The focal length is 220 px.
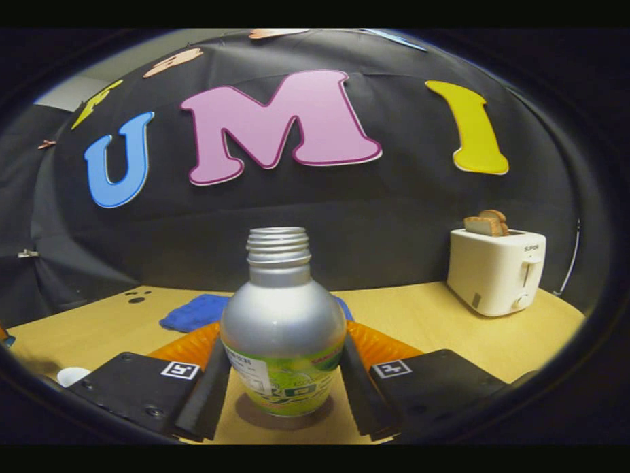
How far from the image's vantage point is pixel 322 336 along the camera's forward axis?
0.09 m

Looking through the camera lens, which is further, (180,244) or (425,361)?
(180,244)

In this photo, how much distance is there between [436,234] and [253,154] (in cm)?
41.6

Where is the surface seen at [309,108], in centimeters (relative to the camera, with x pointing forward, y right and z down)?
(32.9, 0.0, -26.7)

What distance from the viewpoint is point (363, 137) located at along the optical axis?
1.131ft

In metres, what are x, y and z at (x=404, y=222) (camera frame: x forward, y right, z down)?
(0.407, 0.183, -0.033)

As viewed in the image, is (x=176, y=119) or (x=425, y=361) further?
(x=176, y=119)

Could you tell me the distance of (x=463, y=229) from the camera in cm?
39.6

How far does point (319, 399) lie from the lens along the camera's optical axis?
10.6 centimetres

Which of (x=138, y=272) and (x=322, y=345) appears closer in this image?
(x=322, y=345)

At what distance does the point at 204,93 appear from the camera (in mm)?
309

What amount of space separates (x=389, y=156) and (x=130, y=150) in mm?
592

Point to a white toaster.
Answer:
(497, 271)

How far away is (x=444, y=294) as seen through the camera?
0.39 m

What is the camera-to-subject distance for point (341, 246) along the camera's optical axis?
435 mm

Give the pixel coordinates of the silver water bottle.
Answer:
(283, 318)

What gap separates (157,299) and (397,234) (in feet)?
2.04

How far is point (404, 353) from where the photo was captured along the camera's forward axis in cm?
8.7

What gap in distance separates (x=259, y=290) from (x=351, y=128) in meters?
0.36
